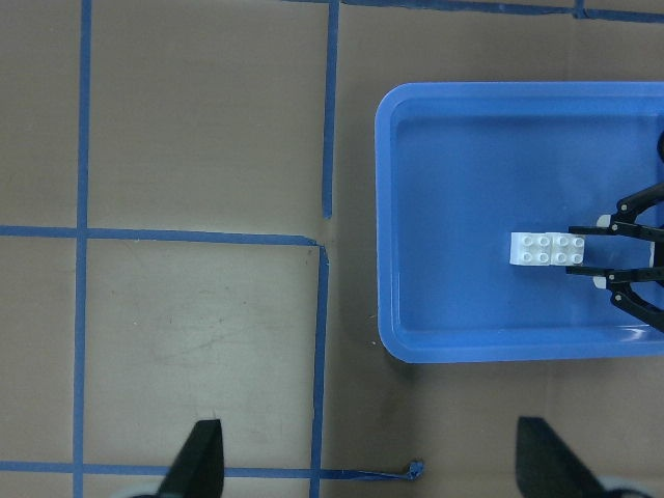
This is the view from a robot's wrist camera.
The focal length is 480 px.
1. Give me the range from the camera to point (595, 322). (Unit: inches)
19.6 inches
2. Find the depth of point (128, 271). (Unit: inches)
18.9 inches
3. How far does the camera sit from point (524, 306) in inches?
19.4 inches
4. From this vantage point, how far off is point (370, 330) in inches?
19.3 inches
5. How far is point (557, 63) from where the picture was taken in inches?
19.1 inches
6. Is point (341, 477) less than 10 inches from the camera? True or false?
False
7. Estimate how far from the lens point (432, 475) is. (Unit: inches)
19.7 inches
